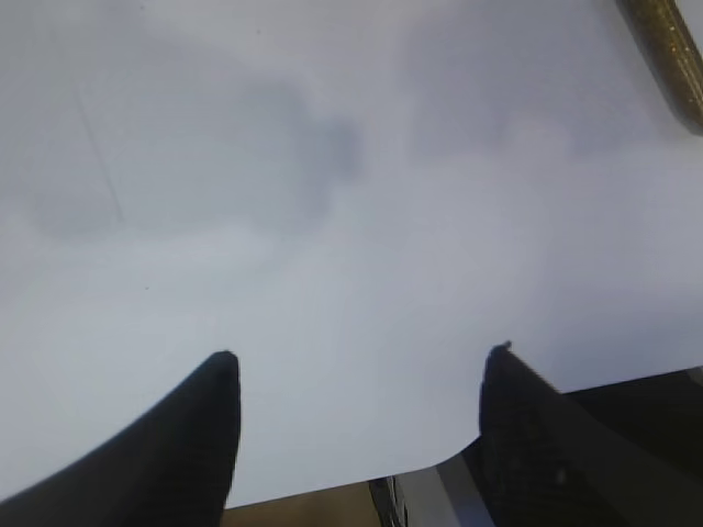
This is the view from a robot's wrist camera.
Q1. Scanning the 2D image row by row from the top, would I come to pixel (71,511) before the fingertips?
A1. No.

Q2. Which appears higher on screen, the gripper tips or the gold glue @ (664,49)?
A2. The gold glue @ (664,49) is higher in the image.

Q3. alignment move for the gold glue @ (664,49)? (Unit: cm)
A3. Roughly 11.2 cm to the right and 6.8 cm up.

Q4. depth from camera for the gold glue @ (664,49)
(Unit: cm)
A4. Looks like 20.1 cm.

